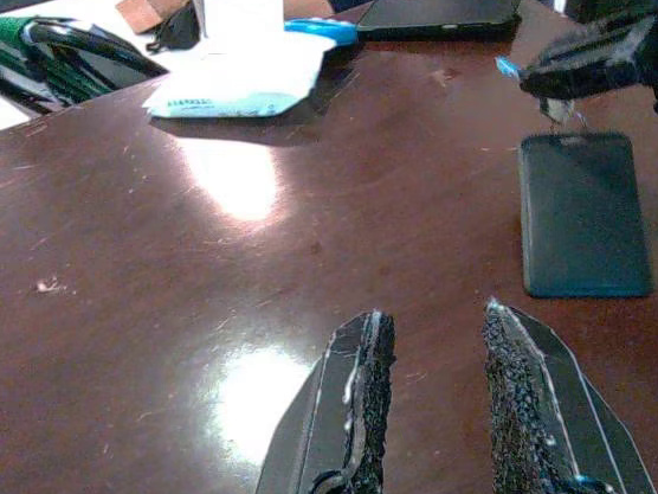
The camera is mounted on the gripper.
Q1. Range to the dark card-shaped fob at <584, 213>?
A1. 27 cm.

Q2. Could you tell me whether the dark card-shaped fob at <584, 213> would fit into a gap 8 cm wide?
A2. Yes.

